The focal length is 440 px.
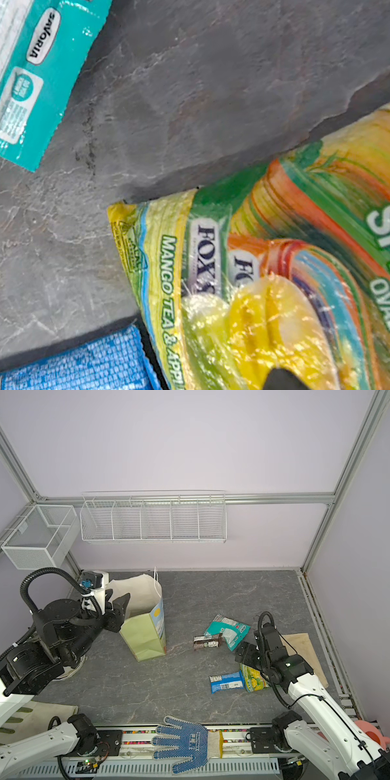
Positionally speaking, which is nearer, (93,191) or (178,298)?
(178,298)

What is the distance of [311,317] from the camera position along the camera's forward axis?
0.545 feet

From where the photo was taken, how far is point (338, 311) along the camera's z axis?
0.164m

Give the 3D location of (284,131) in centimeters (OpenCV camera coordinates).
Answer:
(3.3, -2.5, 19.5)

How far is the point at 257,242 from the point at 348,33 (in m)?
0.086

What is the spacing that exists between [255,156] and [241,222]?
1.46 inches

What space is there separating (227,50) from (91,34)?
6.0 centimetres

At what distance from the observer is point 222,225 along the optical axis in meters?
0.171

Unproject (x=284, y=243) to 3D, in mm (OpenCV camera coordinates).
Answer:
(27, 14, 165)

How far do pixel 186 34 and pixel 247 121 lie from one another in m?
0.044

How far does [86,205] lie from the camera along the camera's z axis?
0.680 ft

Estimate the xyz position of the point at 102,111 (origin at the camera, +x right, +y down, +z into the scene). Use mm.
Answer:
(-44, -37, 203)

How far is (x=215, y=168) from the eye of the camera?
0.653ft

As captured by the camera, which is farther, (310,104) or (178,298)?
(310,104)

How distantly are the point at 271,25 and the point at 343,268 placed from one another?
3.68 inches

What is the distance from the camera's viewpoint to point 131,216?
186 mm

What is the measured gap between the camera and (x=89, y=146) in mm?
205

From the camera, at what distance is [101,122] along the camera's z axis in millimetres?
204

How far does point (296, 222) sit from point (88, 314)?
10.4 cm

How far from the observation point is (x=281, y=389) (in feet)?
0.318
